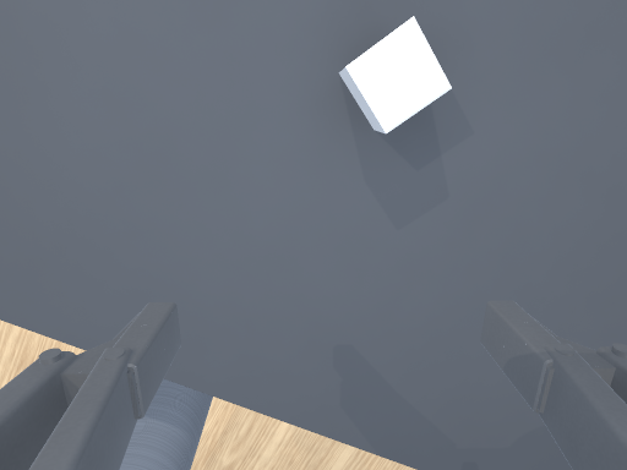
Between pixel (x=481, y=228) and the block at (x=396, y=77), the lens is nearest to the block at (x=396, y=77).
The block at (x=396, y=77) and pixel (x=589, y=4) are 11.0 cm apart.
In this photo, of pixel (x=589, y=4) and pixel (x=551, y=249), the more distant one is pixel (x=551, y=249).
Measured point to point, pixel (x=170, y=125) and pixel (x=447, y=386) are 23.5 cm apart.
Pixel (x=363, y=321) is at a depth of 23.5 cm.
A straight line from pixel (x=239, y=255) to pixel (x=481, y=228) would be 14.1 cm long.
